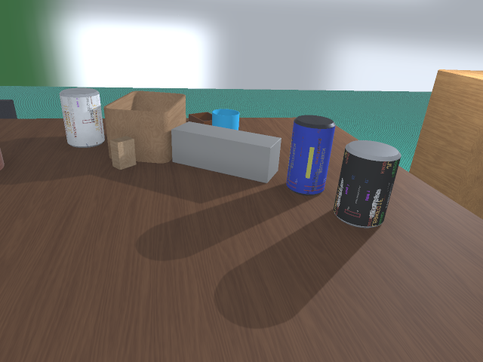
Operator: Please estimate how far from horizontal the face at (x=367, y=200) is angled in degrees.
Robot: 90
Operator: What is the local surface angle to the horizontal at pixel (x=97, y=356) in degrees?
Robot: 0
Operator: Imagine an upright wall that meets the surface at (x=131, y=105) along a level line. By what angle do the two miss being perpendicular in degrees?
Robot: 90
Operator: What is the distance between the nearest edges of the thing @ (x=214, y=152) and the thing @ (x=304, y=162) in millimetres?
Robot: 31
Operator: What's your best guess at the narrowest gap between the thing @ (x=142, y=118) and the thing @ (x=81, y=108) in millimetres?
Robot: 41
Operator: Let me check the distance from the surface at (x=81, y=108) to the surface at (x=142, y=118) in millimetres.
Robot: 146
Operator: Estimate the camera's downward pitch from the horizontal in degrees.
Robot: 25
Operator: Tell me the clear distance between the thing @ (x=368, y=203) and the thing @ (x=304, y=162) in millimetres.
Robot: 41
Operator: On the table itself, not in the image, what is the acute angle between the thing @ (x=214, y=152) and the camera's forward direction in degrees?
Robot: 69
